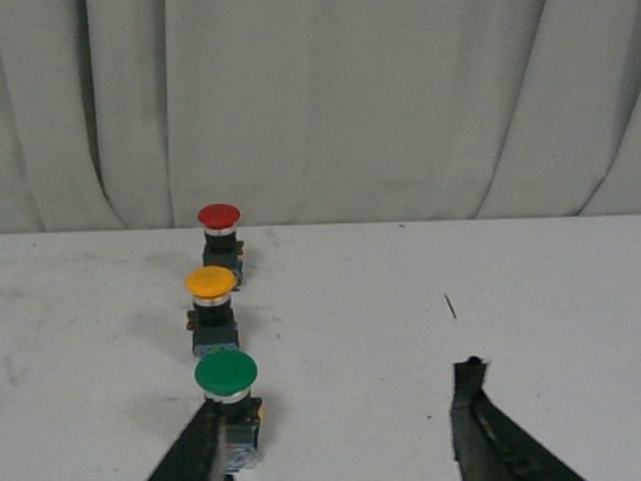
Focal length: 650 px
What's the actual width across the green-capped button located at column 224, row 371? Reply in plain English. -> A grasp on the green-capped button located at column 224, row 371 requires a jaw opening of about 0.037 meters.
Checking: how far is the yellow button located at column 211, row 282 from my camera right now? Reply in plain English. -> In camera coordinates, the yellow button located at column 211, row 282 has a depth of 0.480 meters.
